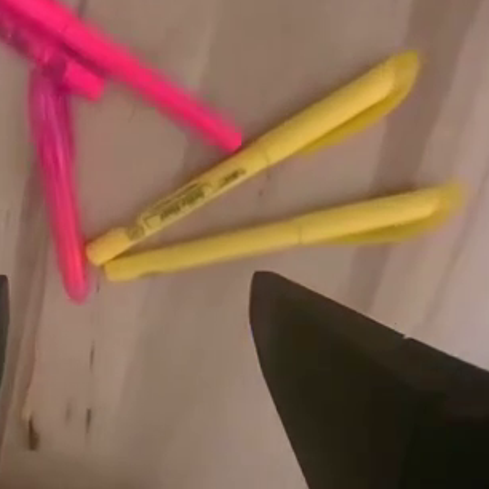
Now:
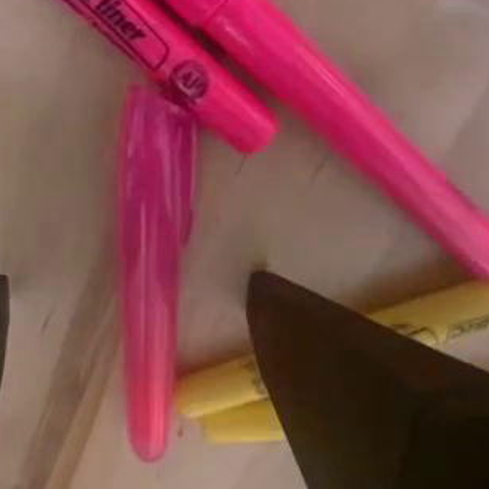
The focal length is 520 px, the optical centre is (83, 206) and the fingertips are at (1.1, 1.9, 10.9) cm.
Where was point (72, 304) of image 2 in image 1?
[20, 205]
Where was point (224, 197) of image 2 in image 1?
[90, 132]
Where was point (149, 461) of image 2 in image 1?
[81, 304]
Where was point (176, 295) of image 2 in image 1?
[75, 197]
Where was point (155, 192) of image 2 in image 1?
[52, 137]
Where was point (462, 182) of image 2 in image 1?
[210, 104]
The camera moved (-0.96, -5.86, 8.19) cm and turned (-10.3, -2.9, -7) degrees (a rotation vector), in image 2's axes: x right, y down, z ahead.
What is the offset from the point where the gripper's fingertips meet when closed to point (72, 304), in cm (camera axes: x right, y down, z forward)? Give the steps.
Same point in image 1: (20, 205)
Lens distortion: small
With the camera's turn undone = (20, 205) rotated by (10.3, 2.9, 7) degrees = (52, 105)
Shift in y = 105 - 304 = -199 px
Pixels from centre = 105 - 206 = -101 px
Depth = (focal length * move down - pixels from centre * move ahead) / shift = (520 * (-5.86) - (-101) * 8.19) / (-199) = (-3047.2 - (-827.19)) / (-199) = -2220.01 / (-199) = 11.2 cm
Right of the camera = (x - centre x) * depth / focal length = (72 - 83) * 11.2 / 520 = -0.2 cm
Down from the camera = (y - centre y) * depth / focal length = (304 - 206) * 11.2 / 520 = 2.1 cm
Offset = (right, down, depth) - fingertips = (-0.2, 2.1, 11.2) - (1.1, 1.9, 10.9) = (-1.3, 0.2, 0.3) cm
Between the fingers? yes
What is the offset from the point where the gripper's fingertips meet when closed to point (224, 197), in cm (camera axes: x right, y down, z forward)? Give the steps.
Same point in image 1: (90, 132)
Lens distortion: small
With the camera's turn undone = (90, 132) rotated by (10.3, 2.9, 7) degrees = (133, 36)
Shift in y = 36 - 197 = -161 px
Pixels from centre = 36 - 206 = -170 px
Depth = (focal length * move down - pixels from centre * move ahead) / shift = (520 * (-5.86) - (-170) * 8.19) / (-161) = (-3047.2 - (-1392.3)) / (-161) = -1654.9 / (-161) = 10.3 cm
Right of the camera = (x - centre x) * depth / focal length = (224 - 83) * 10.3 / 520 = 2.8 cm
Down from the camera = (y - centre y) * depth / focal length = (197 - 206) * 10.3 / 520 = -0.2 cm
Offset = (right, down, depth) - fingertips = (2.8, -0.2, 10.3) - (1.1, 1.9, 10.9) = (1.7, -2.1, -0.6) cm
Between the fingers? no
